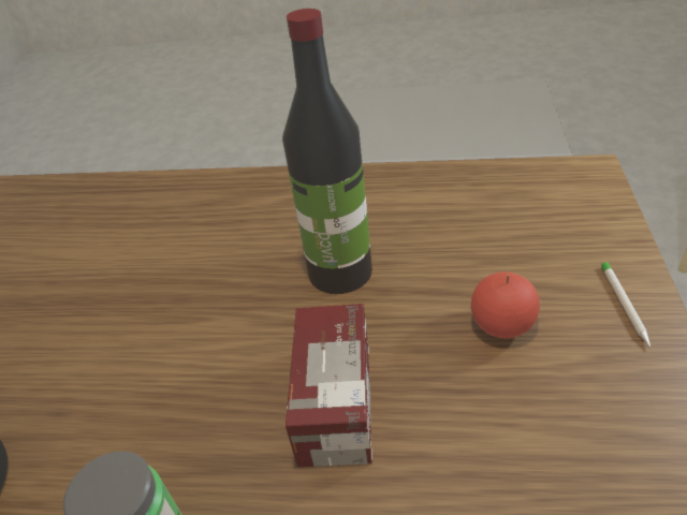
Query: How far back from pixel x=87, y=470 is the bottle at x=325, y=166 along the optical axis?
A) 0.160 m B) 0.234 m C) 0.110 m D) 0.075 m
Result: A
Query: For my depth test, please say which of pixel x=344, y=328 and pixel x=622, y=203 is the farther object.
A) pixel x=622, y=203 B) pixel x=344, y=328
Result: A
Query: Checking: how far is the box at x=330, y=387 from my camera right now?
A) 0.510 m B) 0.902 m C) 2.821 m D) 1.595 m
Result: A
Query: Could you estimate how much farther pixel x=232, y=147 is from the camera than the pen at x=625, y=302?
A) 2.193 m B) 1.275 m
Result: A
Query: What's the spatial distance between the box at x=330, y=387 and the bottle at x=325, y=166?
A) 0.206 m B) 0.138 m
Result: A
